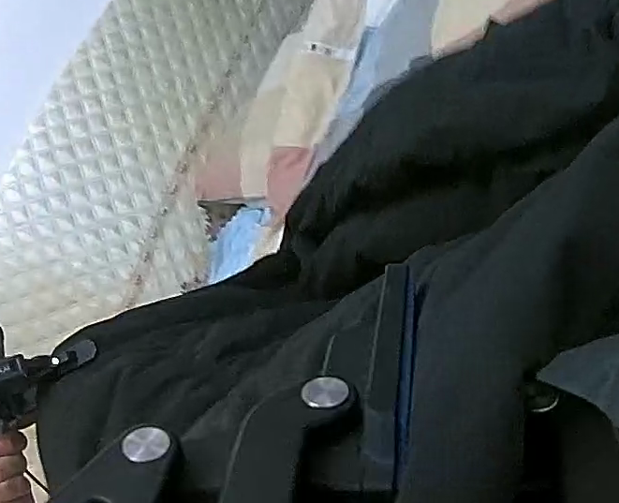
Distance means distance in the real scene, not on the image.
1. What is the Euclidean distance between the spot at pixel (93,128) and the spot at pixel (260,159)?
About 0.43 metres.
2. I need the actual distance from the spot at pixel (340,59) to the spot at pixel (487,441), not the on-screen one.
About 1.13 metres.
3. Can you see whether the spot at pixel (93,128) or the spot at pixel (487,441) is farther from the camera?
The spot at pixel (93,128).
